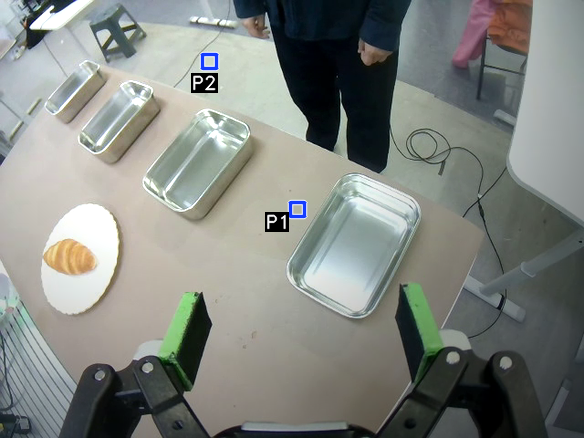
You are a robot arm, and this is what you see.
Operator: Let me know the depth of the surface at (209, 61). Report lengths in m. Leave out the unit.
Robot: 2.035
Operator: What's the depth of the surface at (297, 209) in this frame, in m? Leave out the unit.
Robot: 0.509
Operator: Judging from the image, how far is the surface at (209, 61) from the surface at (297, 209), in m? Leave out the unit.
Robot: 1.973
